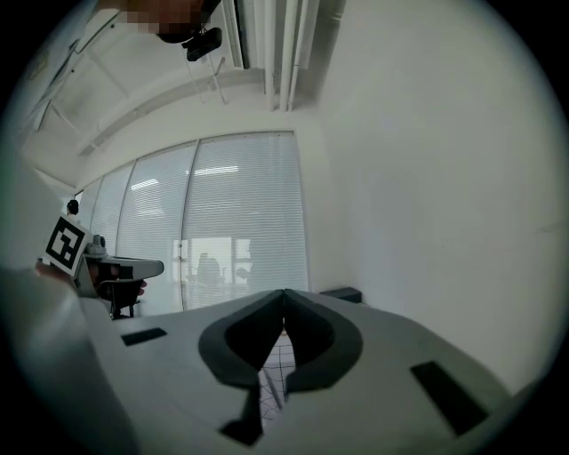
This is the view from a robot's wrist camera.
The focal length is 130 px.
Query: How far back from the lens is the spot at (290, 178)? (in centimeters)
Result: approximately 115 cm
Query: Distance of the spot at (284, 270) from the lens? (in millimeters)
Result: approximately 999 mm
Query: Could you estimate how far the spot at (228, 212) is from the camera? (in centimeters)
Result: approximately 106 cm
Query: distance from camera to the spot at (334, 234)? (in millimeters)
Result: approximately 1039 mm
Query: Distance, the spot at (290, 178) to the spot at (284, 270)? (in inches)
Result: approximately 31 in
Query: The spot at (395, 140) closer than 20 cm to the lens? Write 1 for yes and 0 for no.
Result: 0
